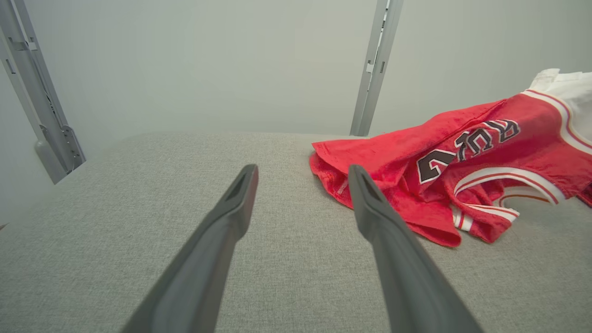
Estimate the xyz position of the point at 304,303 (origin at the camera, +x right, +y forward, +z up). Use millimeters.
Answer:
(7, 194, -125)

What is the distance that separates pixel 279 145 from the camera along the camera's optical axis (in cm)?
42.7

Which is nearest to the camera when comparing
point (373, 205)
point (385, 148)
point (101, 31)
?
point (373, 205)

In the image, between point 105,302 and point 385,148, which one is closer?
point 105,302

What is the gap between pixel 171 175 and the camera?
32.5 centimetres

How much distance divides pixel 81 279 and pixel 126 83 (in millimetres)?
679

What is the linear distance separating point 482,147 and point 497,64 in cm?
73.7

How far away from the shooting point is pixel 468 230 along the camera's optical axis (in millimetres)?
267

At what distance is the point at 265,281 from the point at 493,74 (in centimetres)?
99.7

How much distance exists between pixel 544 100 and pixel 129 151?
618mm

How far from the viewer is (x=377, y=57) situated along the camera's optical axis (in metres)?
0.71

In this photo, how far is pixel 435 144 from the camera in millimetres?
291

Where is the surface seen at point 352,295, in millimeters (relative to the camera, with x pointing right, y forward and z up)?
(51, 203, -123)

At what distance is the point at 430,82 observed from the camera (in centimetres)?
76.6

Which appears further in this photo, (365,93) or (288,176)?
(365,93)

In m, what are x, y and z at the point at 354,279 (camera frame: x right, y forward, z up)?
(0.056, 0.215, -0.114)

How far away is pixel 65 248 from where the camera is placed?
215 millimetres

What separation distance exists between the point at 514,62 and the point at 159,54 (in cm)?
115.9

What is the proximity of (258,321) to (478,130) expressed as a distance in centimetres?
31.4

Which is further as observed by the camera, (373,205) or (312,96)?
(312,96)

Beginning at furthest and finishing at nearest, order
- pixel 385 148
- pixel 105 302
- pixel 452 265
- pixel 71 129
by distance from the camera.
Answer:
pixel 71 129, pixel 385 148, pixel 452 265, pixel 105 302

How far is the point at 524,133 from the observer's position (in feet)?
0.86

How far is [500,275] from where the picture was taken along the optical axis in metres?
0.23
